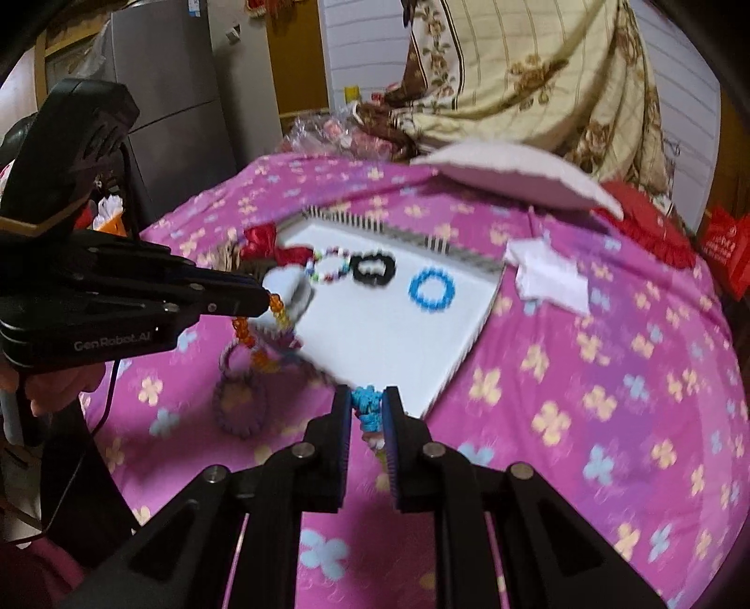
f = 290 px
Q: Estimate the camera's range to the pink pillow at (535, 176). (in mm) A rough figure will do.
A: 398
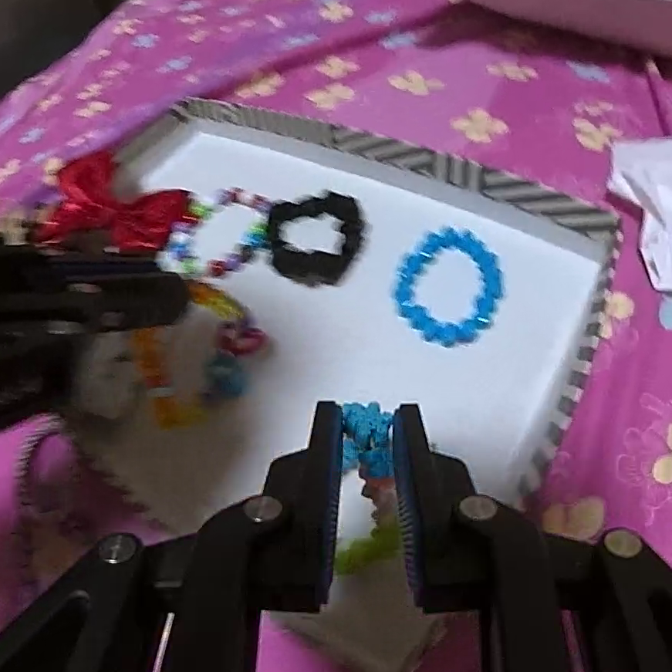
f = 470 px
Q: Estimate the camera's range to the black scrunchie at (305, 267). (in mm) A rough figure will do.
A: 249
